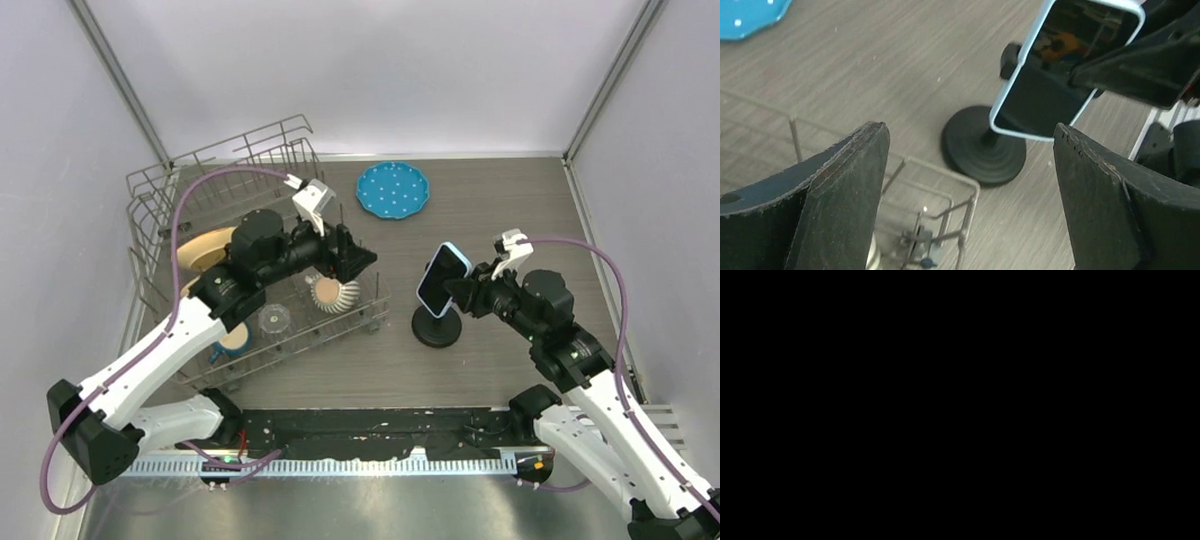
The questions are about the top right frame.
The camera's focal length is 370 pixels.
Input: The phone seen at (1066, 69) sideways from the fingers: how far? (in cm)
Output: My estimate is 7.4 cm to the right.
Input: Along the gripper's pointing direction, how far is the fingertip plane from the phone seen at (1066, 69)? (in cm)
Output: 11.2 cm along the approach axis.
